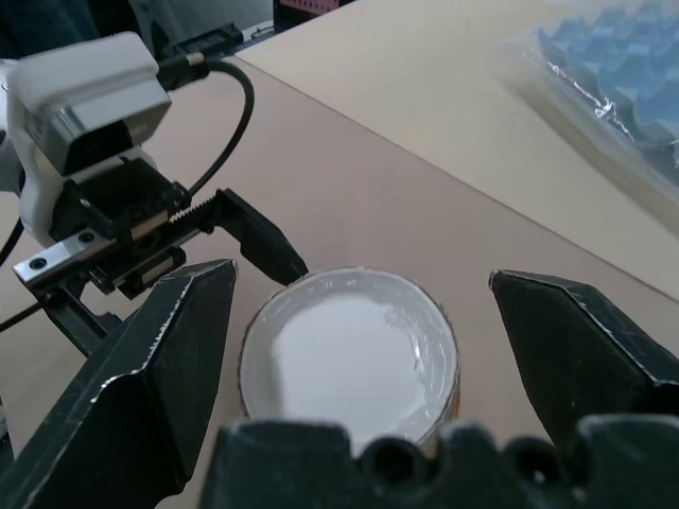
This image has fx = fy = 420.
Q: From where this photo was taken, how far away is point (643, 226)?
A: 32.0 centimeters
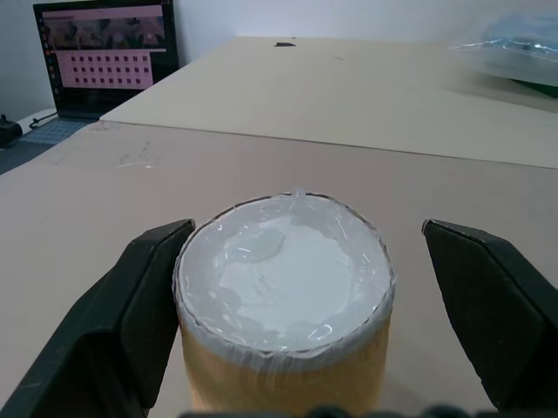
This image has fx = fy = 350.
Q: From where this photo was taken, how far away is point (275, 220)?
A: 9.0 centimeters
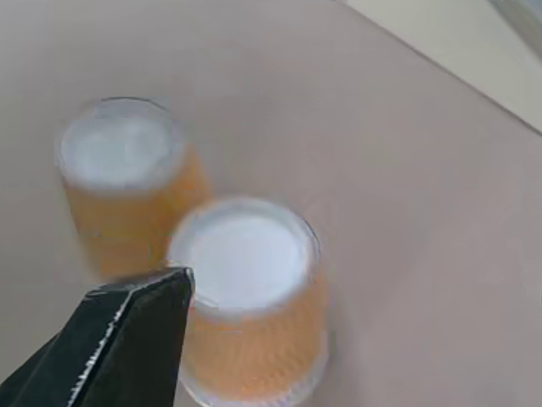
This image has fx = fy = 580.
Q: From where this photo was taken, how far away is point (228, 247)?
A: 20.5 centimeters
